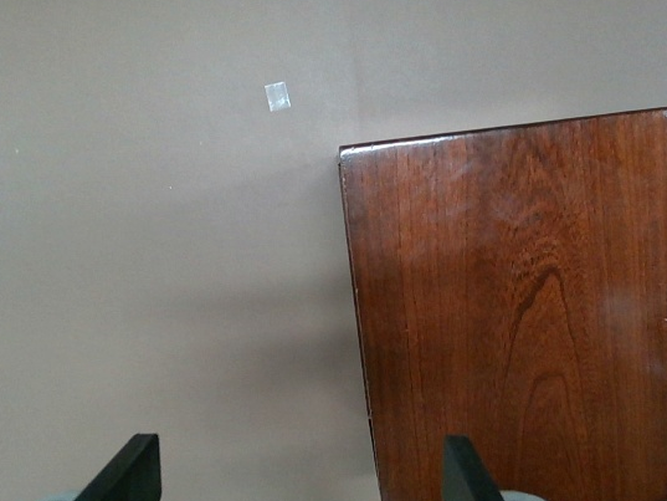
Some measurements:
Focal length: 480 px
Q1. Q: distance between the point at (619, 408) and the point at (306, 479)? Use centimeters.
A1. 40.4

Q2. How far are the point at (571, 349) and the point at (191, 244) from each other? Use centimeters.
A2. 42.8

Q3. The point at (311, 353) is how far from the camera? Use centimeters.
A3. 61.1

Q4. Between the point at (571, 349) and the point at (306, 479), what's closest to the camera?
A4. point at (571, 349)

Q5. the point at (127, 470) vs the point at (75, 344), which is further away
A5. point at (75, 344)

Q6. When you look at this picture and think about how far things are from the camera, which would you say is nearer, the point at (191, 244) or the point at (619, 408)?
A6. point at (619, 408)

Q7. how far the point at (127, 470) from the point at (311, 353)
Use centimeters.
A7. 49.1

